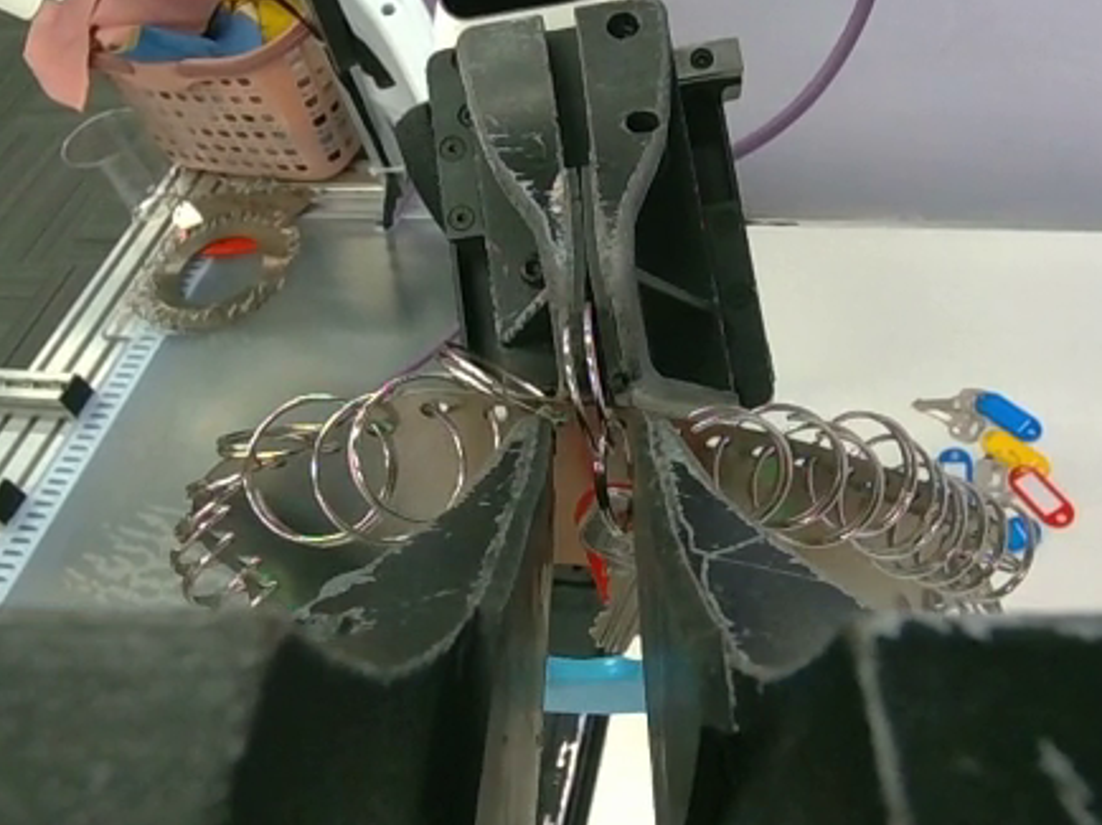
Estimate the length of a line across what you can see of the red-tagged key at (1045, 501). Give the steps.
Real span ≈ 4.7 cm
Edges: (1013, 470), (1067, 523)
Apparent span = √((1067 - 1013)² + (523 - 470)²) = 76 px
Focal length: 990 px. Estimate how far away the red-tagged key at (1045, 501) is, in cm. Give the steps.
Depth = focal length × real span / apparent span = 990 × 4.7 / 76 = 61.2 cm
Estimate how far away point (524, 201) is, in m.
0.193
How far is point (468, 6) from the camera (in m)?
0.260
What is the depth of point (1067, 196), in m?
0.842
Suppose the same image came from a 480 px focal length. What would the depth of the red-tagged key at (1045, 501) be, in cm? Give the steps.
Depth = focal length × real span / apparent span = 480 × 4.7 / 76 = 29.7 cm
